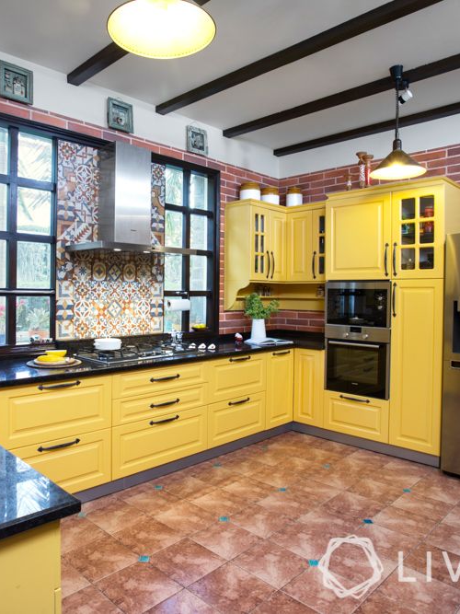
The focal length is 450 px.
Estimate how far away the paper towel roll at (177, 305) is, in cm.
370.3
